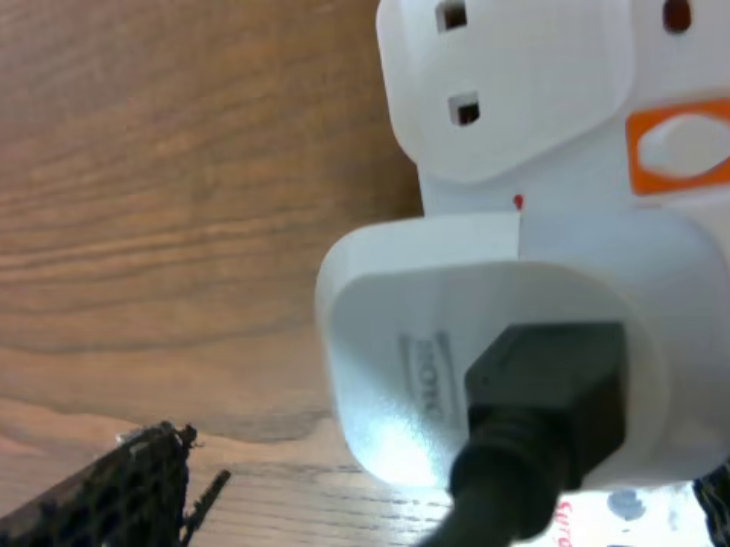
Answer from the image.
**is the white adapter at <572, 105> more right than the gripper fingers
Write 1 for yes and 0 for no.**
1

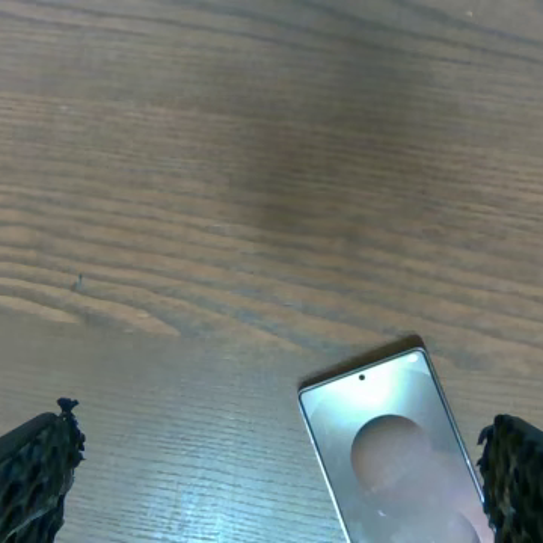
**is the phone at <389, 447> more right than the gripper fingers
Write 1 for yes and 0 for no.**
1

